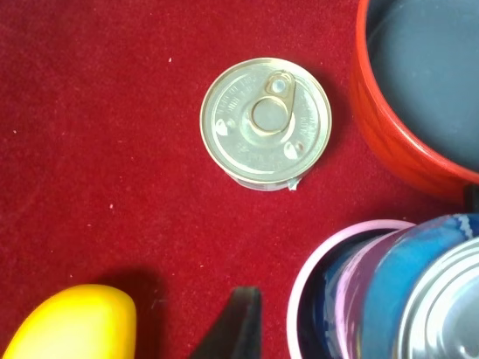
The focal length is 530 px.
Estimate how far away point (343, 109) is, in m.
0.304
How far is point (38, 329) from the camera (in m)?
0.232
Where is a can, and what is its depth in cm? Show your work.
Position in the image: (265, 113)
Edges: (214, 82), (316, 160)
Span in pixels = √((316 - 214)² + (160 - 82)²) = 128 px
True span ≈ 6.6 cm
Depth = focal length × true span / span in pixels = 530 × 6.6 / 128 = 27.3 cm
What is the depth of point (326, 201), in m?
0.290
